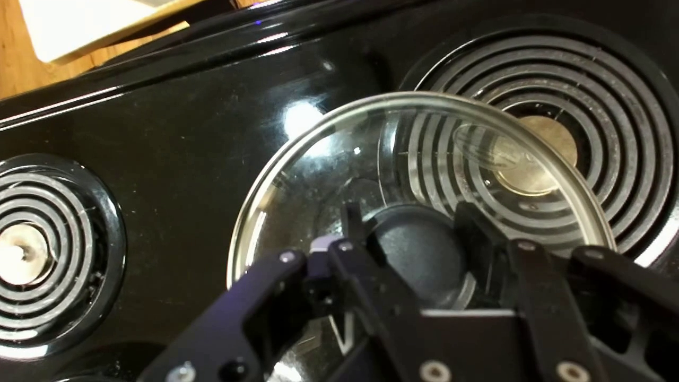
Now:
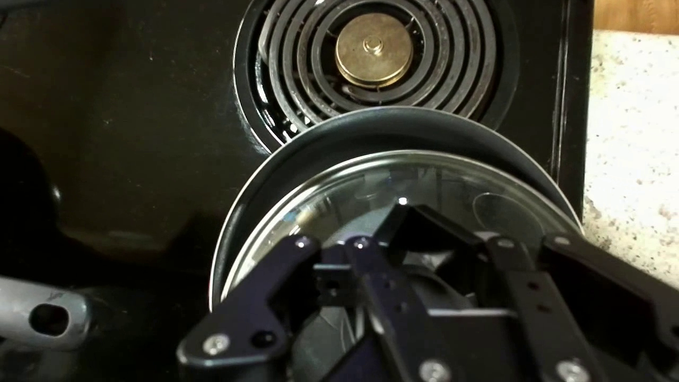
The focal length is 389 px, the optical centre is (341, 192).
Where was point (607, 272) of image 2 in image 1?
on the gripper
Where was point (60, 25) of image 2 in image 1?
[189, 237]
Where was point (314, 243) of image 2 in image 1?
on the gripper
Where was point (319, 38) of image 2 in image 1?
[475, 164]
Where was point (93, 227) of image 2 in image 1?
out of view
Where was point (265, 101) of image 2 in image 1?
hidden
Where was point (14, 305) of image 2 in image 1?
out of view
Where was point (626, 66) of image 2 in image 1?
out of view
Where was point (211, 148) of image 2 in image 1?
hidden
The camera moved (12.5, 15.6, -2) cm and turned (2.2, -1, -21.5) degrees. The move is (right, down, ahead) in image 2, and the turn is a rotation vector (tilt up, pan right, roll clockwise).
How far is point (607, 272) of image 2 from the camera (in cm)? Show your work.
Same point in image 1: it moves with the camera, so can't triangulate
Depth by eye ≈ 10.8 cm
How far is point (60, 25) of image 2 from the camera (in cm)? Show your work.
Same point in image 1: (189, 237)
Lens distortion: small
Without the rotation = (189, 237) rotated by (-2.2, 1, 21.5) degrees = (188, 194)
Parallax in y = 194 - 25 = 169 px
Pixels from centre = 194 - 192 = 2 px
Depth = (focal length · move down - pixels from centre · move ahead) / parallax = (389 · 15.6 - 2 · (-2)) / 169 = (6068.4 - (-4)) / 169 = 6072.4 / 169 = 35.9 cm
